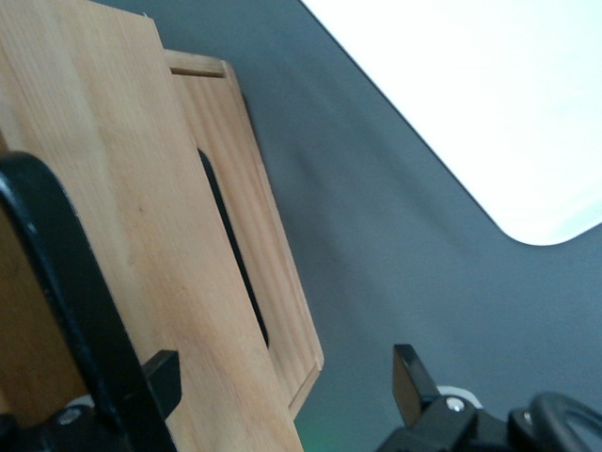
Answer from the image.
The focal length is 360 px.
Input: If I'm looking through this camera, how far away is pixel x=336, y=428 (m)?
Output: Seen from the camera, pixel x=336, y=428 lies at a depth of 0.445 m.
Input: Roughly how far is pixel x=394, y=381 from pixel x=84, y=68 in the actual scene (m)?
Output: In the real scene, pixel x=394, y=381 and pixel x=84, y=68 are separated by 0.172 m, point to point.
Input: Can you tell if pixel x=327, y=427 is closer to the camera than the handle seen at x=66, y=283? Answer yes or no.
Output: no
